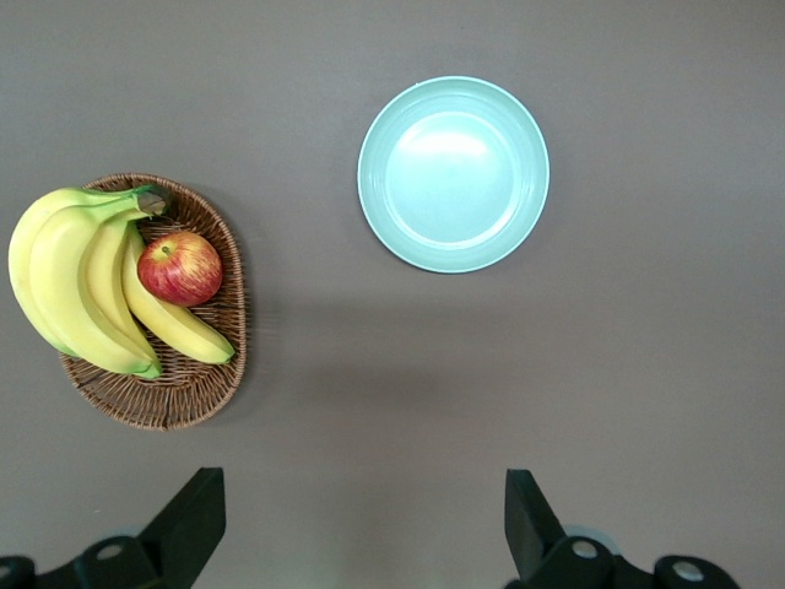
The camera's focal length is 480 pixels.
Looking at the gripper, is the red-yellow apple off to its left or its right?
Left
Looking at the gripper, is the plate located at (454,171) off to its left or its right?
Right
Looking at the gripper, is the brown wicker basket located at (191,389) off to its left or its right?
Left
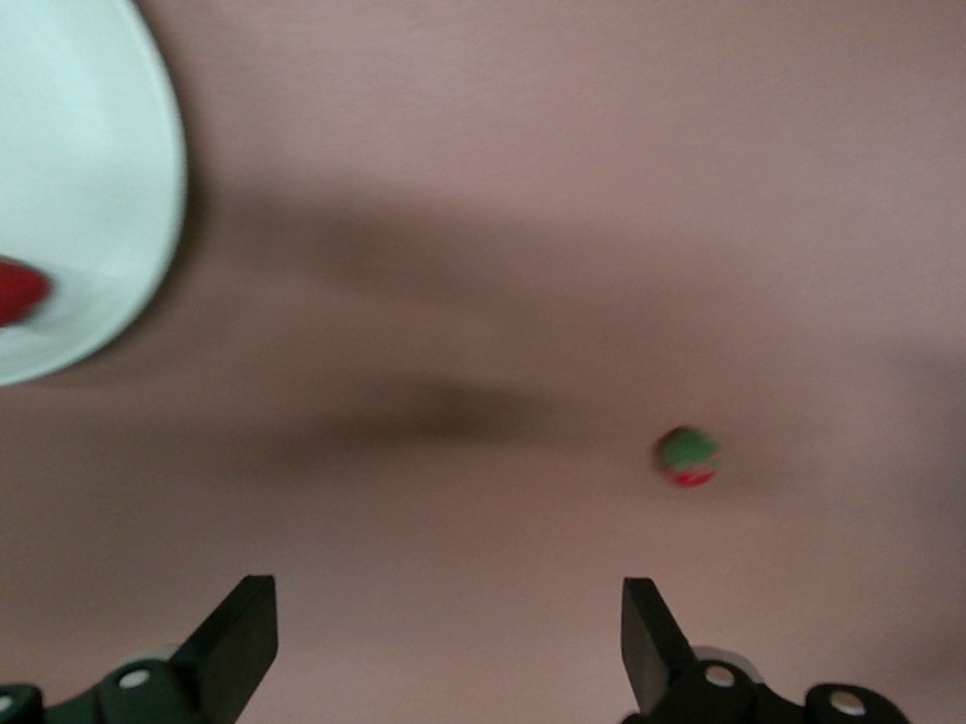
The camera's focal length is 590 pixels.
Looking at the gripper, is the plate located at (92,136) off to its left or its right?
Left
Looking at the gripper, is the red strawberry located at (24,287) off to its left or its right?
Left
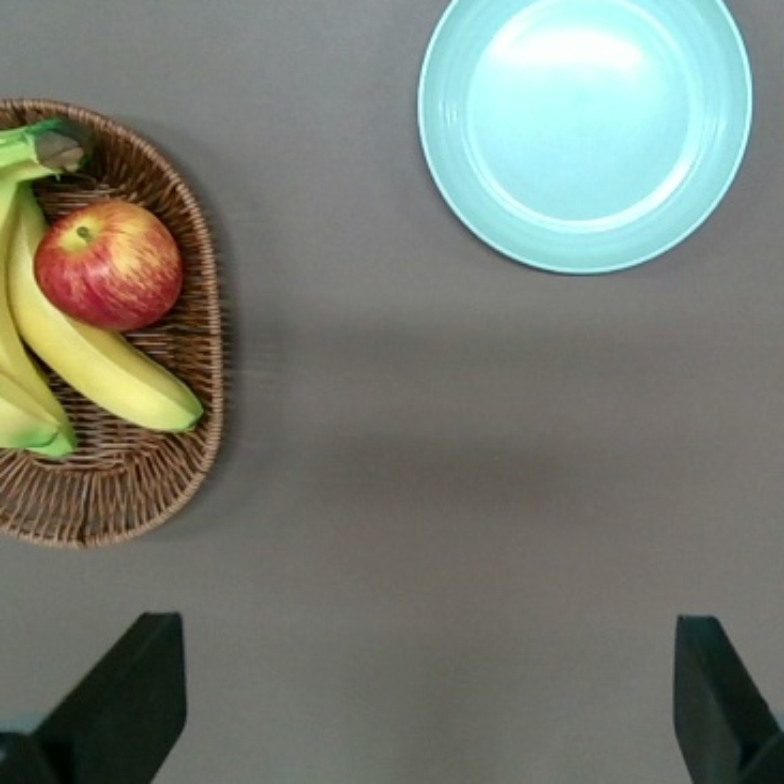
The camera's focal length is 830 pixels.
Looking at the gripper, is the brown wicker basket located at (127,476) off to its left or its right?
Left
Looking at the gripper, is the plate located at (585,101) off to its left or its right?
Right
